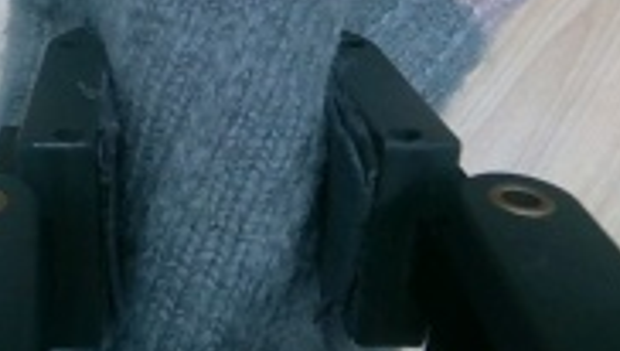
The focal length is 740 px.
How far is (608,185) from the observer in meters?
0.271

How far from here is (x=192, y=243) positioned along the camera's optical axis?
0.284 feet

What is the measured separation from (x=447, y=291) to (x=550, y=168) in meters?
0.201

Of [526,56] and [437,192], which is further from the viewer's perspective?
[526,56]

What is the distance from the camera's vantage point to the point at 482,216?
3.04 inches

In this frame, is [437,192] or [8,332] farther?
[437,192]

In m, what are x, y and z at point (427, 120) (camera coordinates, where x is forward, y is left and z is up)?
(0.087, -0.013, 0.006)

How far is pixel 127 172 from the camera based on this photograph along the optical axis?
0.288 ft

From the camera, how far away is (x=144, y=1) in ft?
0.283

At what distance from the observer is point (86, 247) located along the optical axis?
0.079 meters

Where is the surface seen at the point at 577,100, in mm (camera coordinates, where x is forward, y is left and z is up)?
(274, -89, 27)

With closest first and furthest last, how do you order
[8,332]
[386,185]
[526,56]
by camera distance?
[8,332] → [386,185] → [526,56]

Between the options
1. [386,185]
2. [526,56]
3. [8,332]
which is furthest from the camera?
[526,56]

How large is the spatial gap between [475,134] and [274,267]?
0.186 m

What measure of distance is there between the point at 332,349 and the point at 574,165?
0.195 m

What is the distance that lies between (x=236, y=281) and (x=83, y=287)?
1.8cm

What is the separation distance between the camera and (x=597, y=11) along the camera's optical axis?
0.280 meters

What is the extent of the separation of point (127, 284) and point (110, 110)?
0.069ft

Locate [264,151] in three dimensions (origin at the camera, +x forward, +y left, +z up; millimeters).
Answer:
(88, 6, 3)

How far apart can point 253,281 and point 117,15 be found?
0.121 ft

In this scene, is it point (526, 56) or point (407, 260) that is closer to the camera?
point (407, 260)

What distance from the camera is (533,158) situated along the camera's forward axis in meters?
0.267

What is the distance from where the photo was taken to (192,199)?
87mm
